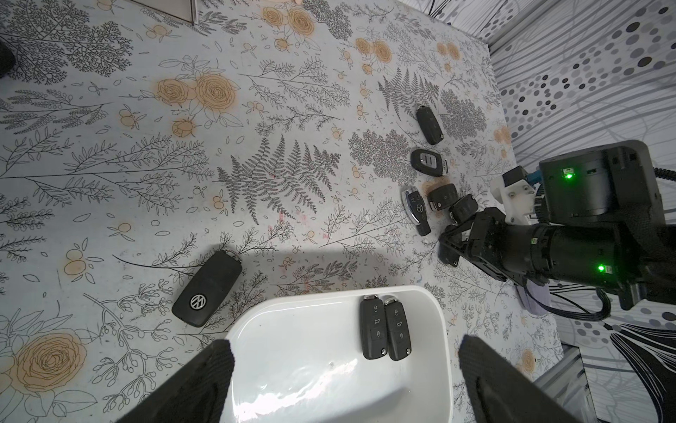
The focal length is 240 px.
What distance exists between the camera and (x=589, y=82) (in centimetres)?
51.0

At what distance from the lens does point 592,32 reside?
500 mm

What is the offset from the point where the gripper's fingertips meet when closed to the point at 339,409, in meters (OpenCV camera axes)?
(-0.003, 0.159, 0.175)

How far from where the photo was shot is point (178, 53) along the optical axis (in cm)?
26.4

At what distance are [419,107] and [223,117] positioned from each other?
12.60 inches

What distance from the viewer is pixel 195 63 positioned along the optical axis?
27.0 cm

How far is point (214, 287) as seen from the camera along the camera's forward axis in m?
0.226

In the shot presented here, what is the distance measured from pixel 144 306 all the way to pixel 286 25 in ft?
1.188

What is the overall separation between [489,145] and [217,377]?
1.993 feet

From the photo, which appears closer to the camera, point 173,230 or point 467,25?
point 173,230

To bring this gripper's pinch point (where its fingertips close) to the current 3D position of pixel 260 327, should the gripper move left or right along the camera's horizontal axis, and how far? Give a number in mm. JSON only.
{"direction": "left", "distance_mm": 86}

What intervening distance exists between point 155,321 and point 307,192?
19.3 centimetres

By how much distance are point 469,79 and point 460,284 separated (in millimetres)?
427

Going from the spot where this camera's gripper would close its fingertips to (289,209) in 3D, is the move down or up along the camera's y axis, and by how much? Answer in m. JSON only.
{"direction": "up", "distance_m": 0.054}

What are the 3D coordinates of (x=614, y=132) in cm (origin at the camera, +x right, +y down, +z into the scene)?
(55.9, -15.6, 48.6)

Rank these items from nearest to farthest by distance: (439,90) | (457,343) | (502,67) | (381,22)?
1. (457,343)
2. (381,22)
3. (439,90)
4. (502,67)

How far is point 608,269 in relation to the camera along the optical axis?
0.210 metres

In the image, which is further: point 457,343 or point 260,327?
point 457,343

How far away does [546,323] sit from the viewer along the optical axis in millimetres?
502

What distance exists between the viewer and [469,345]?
3.46 inches

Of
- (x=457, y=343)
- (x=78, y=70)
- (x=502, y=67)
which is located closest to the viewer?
(x=78, y=70)

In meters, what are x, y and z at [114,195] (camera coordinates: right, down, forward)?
(-0.209, -0.015, 0.217)

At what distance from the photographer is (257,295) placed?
0.256 metres

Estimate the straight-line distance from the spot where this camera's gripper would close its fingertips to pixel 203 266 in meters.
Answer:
0.187

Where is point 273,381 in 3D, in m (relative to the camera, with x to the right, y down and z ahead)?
(-0.071, 0.162, 0.244)

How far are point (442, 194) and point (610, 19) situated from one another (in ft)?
1.662

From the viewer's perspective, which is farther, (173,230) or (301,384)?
(301,384)
